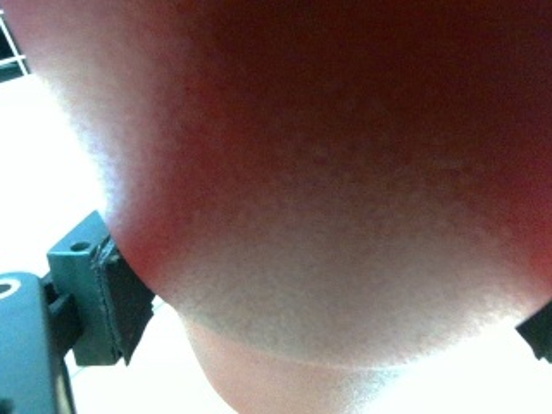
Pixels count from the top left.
(1) Which is farther away in this picture, the surface at (x=475, y=385) or the surface at (x=71, y=263)?
A: the surface at (x=71, y=263)
B: the surface at (x=475, y=385)
Solution: B
(2) Please tell me whether the surface at (x=7, y=99) or the surface at (x=528, y=356) is farther from the camera.
A: the surface at (x=528, y=356)
B: the surface at (x=7, y=99)
Solution: B
(3) Quick sanity check: the surface at (x=11, y=95) more than 0.7 m out from the camera?
A: Yes
B: No
Solution: B
(4) What's the camera's distance to the surface at (x=33, y=211)?
A: 0.252 m
B: 0.427 m
Solution: A
(5) I'm wondering how far the surface at (x=71, y=263) is from the surface at (x=118, y=335).
Solution: 0.018 m
(6) distance camera the surface at (x=118, y=335)
A: 0.162 m
B: 0.077 m
C: 0.339 m
D: 0.037 m
Solution: B
